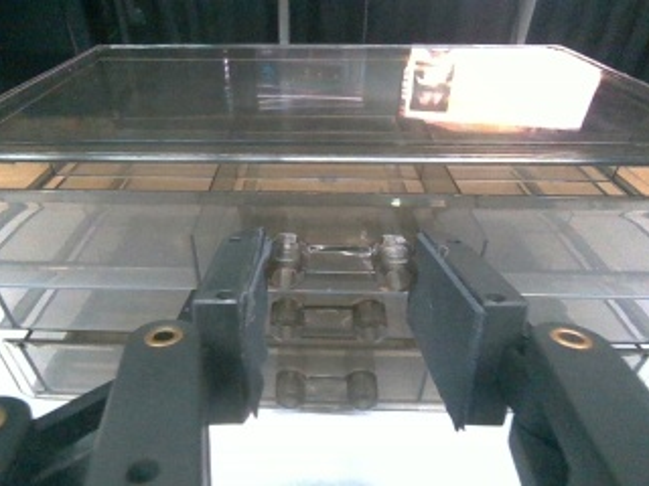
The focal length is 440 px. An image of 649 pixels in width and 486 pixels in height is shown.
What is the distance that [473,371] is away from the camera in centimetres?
7.8

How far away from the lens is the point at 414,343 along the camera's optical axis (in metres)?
0.147

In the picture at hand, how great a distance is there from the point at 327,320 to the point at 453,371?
0.052 m

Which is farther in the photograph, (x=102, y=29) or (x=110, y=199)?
(x=102, y=29)

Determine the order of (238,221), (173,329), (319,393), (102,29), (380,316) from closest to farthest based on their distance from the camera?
1. (173,329)
2. (238,221)
3. (380,316)
4. (319,393)
5. (102,29)

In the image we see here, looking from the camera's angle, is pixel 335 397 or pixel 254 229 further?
pixel 335 397

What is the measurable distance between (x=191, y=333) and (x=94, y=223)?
3.9 cm

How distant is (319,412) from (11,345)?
11.2 cm

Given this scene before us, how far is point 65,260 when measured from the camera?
0.304 feet

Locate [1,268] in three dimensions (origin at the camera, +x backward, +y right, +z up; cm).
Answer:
(-9.2, -7.2, -0.6)

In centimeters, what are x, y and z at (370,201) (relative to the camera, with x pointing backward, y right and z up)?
(-9.2, 0.9, 0.9)

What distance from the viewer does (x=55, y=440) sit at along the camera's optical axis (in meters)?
0.059

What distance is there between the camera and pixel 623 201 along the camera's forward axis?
0.308 feet

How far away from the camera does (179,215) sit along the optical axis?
0.090m

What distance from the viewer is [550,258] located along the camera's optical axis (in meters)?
0.100

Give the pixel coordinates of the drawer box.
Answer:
(313, 130)

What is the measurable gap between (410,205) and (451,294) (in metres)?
0.021

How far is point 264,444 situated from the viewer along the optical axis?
0.157m
